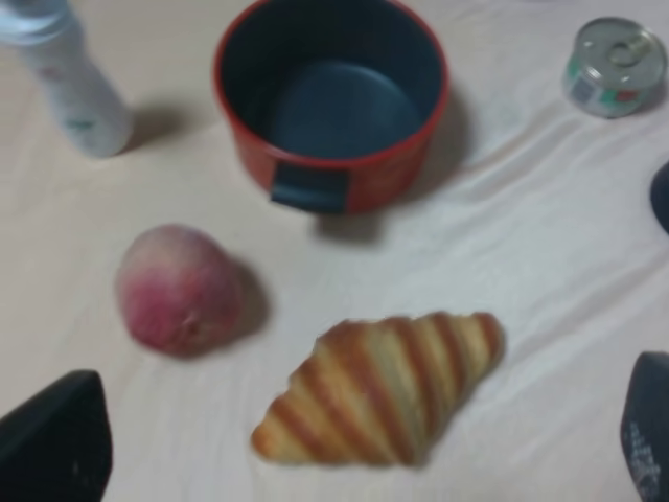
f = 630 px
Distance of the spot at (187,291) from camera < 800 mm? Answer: Yes
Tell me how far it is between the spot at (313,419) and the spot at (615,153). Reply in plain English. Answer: It's about 289 mm.
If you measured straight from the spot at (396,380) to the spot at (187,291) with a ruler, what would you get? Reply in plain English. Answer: They're about 118 mm apart.
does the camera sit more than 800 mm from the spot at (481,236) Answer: No
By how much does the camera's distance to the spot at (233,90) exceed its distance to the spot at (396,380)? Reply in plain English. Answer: 88 mm, approximately.
